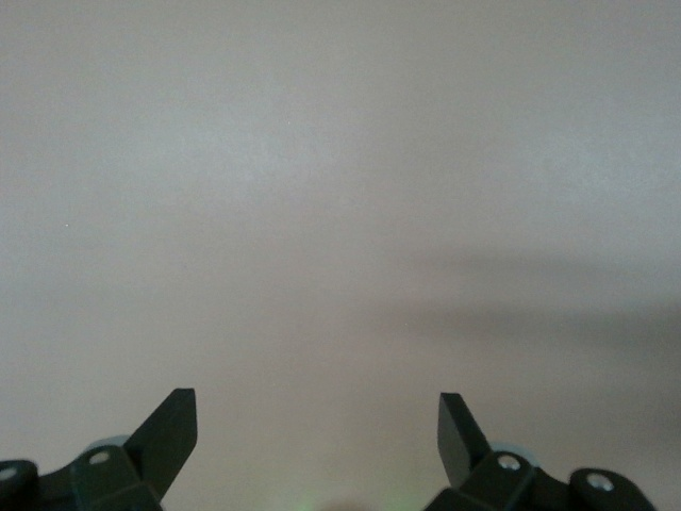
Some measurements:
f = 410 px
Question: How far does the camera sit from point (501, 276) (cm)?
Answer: 62.1 centimetres

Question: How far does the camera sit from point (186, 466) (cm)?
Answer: 69.9 centimetres

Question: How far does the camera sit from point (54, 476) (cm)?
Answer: 10.4 centimetres

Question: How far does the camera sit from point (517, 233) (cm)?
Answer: 61.0 centimetres

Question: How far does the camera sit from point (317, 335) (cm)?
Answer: 65.0 centimetres

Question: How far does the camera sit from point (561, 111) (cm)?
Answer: 58.1 centimetres

